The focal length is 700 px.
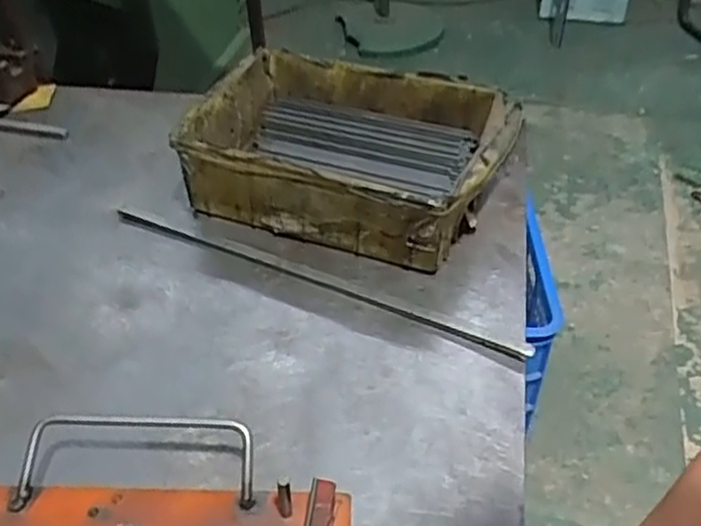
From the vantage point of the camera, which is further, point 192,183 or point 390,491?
point 192,183

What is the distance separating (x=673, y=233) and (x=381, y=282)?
4.019ft

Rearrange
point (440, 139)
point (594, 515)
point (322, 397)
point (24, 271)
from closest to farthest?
point (322, 397) → point (24, 271) → point (440, 139) → point (594, 515)

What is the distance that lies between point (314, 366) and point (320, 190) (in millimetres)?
134

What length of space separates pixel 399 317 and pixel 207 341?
5.52 inches

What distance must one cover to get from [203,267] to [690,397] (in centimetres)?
106.1

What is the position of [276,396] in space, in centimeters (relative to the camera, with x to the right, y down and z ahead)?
(-5.0, 8.9, 47.0)

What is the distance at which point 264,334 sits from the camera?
51.1 cm

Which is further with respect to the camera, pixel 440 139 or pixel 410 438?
pixel 440 139

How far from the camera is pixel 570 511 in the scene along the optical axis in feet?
3.667

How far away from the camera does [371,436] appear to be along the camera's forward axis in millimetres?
449

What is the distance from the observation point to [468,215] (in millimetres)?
578

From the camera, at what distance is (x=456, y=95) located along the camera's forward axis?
0.627 metres

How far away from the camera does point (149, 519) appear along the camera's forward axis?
0.394 metres

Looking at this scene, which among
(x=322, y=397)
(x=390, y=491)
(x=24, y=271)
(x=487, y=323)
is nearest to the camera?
(x=390, y=491)

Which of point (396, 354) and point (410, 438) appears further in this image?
point (396, 354)

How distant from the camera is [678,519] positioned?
0.321m

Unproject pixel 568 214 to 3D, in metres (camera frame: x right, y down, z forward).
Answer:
(0.524, -0.117, 1.696)

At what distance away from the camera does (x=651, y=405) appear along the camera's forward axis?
50.16 inches

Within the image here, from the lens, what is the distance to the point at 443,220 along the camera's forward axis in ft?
1.667

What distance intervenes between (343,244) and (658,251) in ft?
4.188

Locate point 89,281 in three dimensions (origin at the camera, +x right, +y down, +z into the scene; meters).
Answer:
(-0.206, 0.014, 0.557)

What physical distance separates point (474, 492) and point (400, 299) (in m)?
0.152
